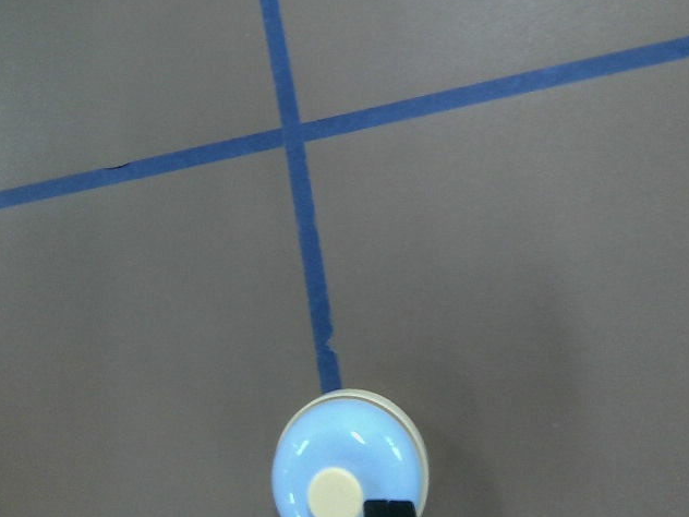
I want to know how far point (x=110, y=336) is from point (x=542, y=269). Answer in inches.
8.3 inches.
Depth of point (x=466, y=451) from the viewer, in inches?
8.6 inches.
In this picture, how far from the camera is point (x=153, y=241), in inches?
10.1 inches.
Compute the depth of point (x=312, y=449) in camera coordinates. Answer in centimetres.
18.5 centimetres.
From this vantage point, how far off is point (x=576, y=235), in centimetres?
22.2 centimetres.
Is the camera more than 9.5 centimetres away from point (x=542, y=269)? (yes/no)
Yes.
